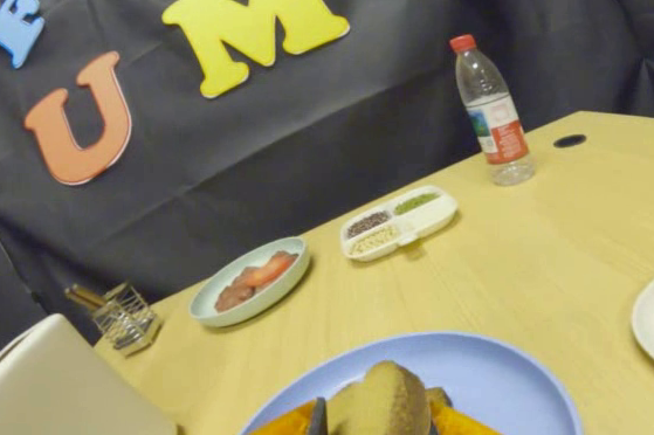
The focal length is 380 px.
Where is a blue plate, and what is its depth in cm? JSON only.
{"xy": [506, 391], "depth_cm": 18.7}
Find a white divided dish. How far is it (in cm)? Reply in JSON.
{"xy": [428, 219], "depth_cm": 48.2}
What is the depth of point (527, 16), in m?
0.711
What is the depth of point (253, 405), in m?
0.283
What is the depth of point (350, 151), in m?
0.786
